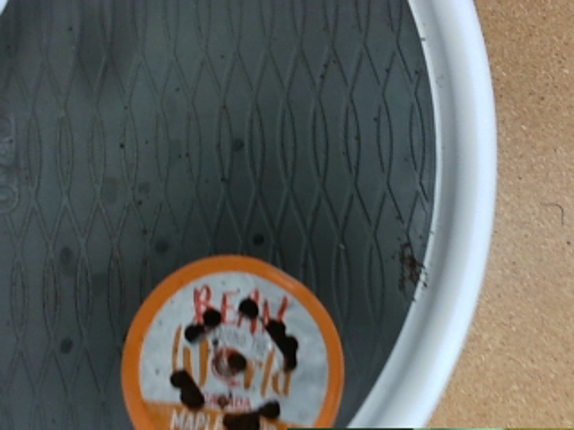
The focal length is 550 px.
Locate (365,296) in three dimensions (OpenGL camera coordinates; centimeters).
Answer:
(2.1, -2.5, -16.9)

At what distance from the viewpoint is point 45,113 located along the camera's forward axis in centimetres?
17.2

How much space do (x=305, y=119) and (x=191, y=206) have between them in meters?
0.045

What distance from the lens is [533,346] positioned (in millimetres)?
343

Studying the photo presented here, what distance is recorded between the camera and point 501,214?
0.346 metres

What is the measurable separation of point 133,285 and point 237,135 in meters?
0.057

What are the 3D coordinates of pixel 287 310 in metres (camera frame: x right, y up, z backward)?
(-0.002, -0.022, -0.127)

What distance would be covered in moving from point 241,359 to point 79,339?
66mm

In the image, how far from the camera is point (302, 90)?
17.2 cm

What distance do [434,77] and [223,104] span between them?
0.217 feet

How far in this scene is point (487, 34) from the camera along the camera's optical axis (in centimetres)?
35.0

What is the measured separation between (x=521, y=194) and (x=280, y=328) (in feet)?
0.869

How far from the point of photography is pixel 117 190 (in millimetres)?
171

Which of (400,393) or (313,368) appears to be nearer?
(313,368)

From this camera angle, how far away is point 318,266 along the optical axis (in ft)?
0.556

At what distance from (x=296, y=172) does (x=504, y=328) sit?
0.759ft

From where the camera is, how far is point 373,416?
0.164 metres

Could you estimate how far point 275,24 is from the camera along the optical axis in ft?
0.567

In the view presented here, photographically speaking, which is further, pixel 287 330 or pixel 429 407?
pixel 429 407

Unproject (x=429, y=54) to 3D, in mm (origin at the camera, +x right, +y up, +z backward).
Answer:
(41, 49, -170)

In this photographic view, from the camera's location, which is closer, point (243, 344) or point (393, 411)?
point (243, 344)
